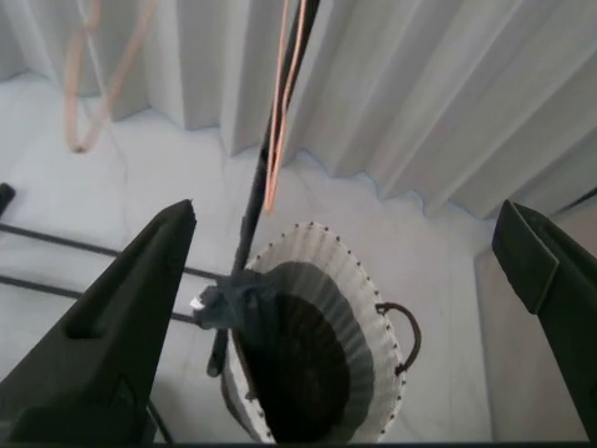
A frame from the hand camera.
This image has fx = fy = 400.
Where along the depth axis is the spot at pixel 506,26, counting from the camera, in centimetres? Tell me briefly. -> The depth of the spot at pixel 506,26 is 89.0 centimetres.
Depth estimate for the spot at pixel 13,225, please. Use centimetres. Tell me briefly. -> The depth of the spot at pixel 13,225 is 116.5 centimetres.
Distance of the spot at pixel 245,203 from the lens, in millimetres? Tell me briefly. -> The spot at pixel 245,203 sits 1371 millimetres from the camera.
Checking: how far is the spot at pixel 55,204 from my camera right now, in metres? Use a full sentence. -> Looking through the camera, the spot at pixel 55,204 is about 1.223 metres away.
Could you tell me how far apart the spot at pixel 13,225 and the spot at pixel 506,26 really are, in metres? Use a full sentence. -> The actual distance between the spot at pixel 13,225 and the spot at pixel 506,26 is close to 1.392 metres.
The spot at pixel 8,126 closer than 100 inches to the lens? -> yes
